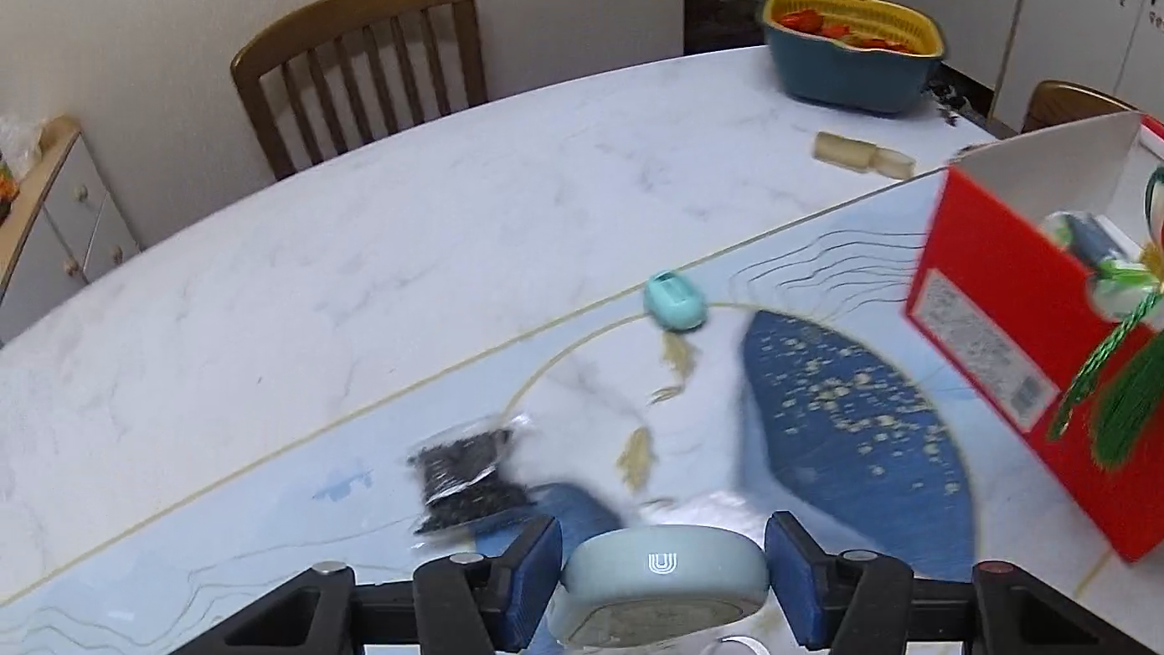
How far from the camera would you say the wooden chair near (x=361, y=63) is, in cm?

94.7 centimetres.

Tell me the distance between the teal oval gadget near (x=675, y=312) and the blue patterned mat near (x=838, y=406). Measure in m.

0.103 metres.

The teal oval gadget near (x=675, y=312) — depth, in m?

0.346 metres.

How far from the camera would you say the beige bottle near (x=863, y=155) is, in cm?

46.1 centimetres.

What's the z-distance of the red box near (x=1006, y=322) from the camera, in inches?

11.4 inches.

